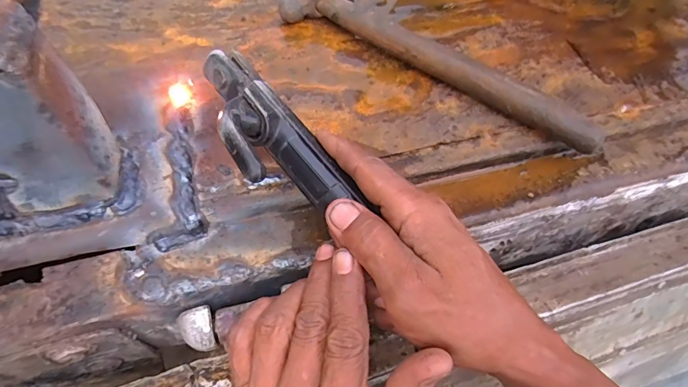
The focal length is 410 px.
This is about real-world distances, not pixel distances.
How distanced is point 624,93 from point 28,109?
42.0 centimetres

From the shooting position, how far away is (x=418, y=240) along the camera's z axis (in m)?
0.20

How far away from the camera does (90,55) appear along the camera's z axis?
34.8 centimetres

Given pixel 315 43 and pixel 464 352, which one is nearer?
pixel 464 352

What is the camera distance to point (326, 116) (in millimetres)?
322

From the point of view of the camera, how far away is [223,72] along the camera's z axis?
10.83 inches

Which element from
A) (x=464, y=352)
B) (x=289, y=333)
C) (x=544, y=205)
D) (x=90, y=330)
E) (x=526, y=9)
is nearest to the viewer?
(x=464, y=352)

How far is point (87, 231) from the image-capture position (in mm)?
254

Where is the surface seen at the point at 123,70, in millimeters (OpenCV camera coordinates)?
(-175, -98, 334)

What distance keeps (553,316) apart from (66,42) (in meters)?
0.45

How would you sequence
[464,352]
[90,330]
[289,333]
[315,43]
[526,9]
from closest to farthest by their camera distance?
[464,352] < [289,333] < [90,330] < [315,43] < [526,9]

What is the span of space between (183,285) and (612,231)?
36.8 centimetres

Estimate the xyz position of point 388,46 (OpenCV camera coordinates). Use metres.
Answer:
(0.039, -0.126, 0.348)

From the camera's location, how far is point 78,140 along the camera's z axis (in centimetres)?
21.6

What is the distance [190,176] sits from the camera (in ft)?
0.93

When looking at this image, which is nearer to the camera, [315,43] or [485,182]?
[485,182]

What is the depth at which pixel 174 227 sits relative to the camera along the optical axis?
0.861ft

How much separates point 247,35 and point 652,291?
409mm

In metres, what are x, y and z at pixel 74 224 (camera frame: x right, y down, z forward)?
(-0.161, 0.019, 0.253)

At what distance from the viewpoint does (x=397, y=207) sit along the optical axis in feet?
0.70

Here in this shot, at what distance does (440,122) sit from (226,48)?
0.658 feet

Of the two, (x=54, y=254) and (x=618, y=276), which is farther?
(x=618, y=276)

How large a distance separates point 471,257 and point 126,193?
0.687 feet
